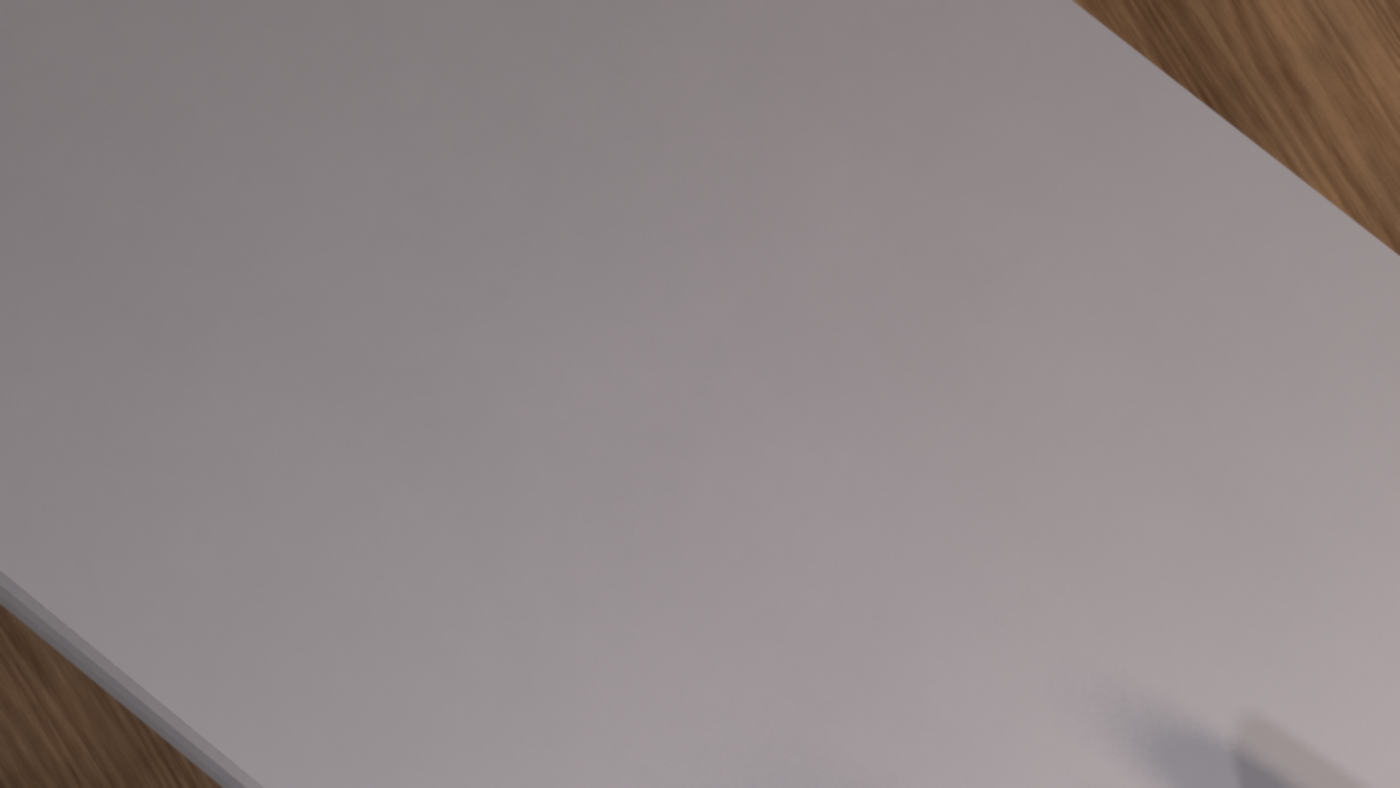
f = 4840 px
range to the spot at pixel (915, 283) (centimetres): 97.5
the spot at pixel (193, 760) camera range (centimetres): 147.0
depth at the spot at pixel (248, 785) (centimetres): 112.8
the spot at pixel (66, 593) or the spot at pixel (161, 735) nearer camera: spot at pixel (66, 593)
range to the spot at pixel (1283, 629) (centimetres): 96.2
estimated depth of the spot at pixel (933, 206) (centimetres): 97.8
